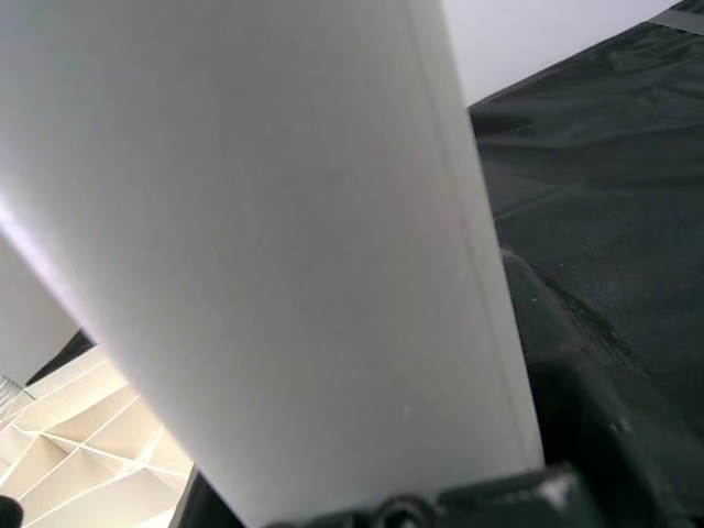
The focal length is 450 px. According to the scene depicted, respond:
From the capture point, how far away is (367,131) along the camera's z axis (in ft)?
0.16

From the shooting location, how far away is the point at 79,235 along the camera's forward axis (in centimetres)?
5.3

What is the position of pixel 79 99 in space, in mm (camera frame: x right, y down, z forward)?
(-29, -17, 47)

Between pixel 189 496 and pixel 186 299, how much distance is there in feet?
0.12

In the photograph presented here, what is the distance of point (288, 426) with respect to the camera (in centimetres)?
6.1

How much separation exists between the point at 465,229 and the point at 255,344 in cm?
3.0

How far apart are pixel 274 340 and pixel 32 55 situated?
0.04 metres

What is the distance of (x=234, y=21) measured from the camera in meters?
0.04

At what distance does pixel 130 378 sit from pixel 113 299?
1.3 cm

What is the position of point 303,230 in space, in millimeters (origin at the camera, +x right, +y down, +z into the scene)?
(-6, -3, 52)

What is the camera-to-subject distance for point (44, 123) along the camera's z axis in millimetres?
48

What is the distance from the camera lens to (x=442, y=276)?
5.6 cm

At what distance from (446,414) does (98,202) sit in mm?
51

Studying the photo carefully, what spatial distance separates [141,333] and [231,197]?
0.02m

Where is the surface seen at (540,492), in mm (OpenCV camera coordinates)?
(24, 30, 57)

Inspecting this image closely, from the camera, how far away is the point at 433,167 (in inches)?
2.07

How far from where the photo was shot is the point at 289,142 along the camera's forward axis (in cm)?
4.8

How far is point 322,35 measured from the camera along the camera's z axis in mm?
46
